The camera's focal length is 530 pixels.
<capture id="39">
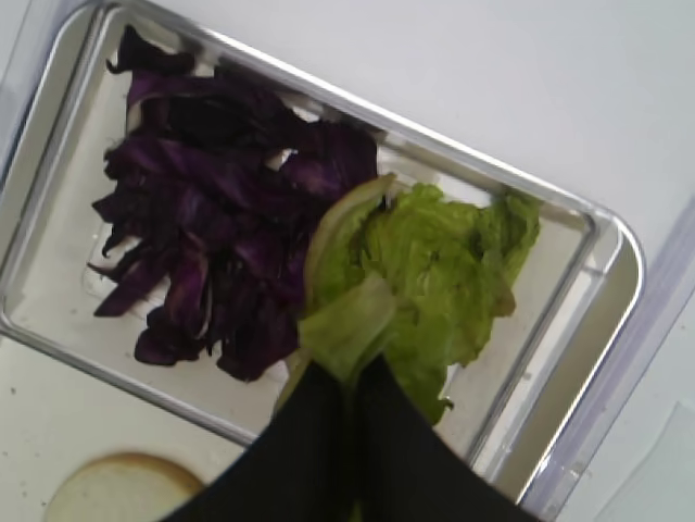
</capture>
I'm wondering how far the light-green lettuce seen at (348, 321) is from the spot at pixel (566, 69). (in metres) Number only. 0.171
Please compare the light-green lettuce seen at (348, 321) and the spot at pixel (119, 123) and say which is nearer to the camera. light-green lettuce seen at (348, 321)
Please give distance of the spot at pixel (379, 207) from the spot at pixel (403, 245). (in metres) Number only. 0.018
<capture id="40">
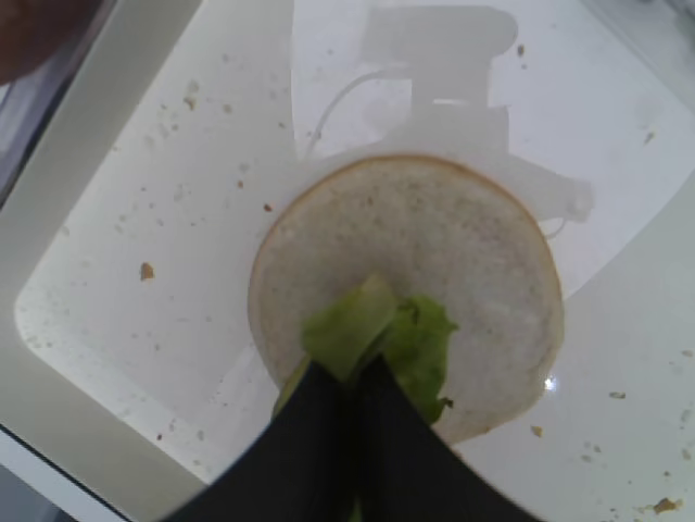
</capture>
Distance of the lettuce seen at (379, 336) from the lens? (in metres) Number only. 0.109
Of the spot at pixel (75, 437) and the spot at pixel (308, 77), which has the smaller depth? spot at pixel (308, 77)
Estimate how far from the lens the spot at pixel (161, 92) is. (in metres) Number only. 0.161
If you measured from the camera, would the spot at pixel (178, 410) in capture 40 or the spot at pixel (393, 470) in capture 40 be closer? spot at pixel (393, 470) in capture 40
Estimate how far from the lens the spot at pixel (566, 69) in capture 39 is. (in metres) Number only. 0.223
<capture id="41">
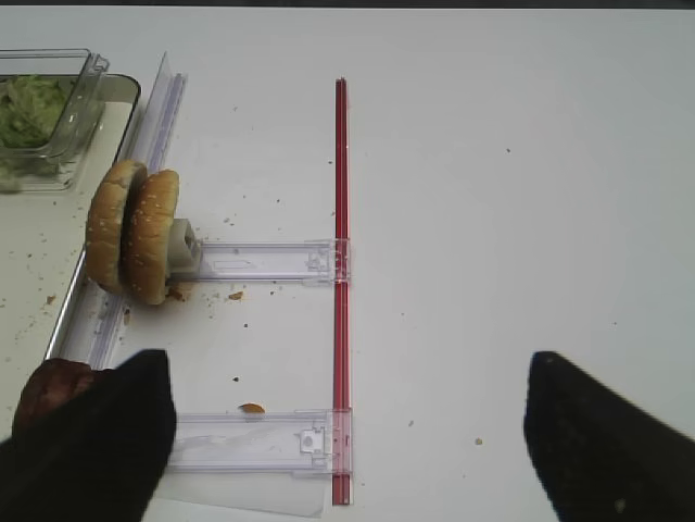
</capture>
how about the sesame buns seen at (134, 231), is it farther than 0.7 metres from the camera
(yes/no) no
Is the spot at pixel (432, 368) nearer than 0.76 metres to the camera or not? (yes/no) yes
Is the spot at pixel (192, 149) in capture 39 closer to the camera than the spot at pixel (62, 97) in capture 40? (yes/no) no
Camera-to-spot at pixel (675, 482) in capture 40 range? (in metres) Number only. 0.181
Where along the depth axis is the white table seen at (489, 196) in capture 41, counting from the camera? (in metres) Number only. 0.453
